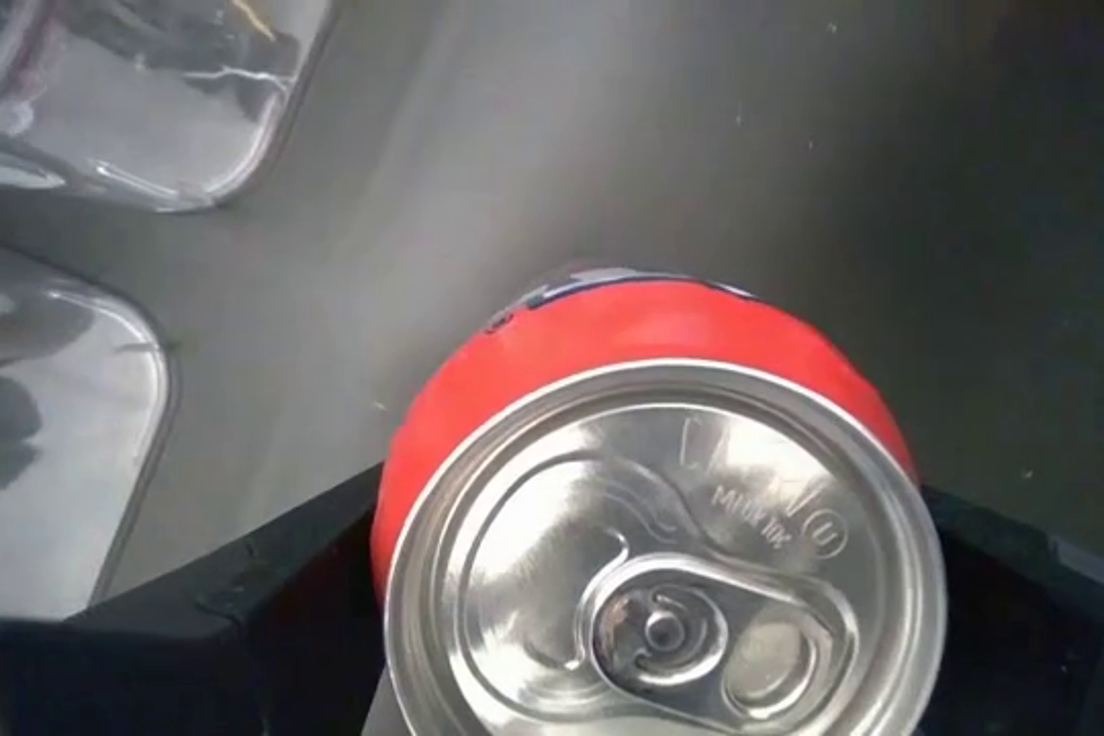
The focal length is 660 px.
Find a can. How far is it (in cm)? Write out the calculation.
Pixel: (659, 561)
Edge pixels: (378, 503), (920, 501)
Size in the image = sqrt((920 - 378)^2 + (503 - 501)^2) = 542 px
Actual size: about 6.0 cm
Depth = focal length * actual size / size in the image = 660 * 6.0 / 542 = 7.3 cm
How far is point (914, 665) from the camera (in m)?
0.071
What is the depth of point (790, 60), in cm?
20.1
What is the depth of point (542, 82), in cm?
19.6
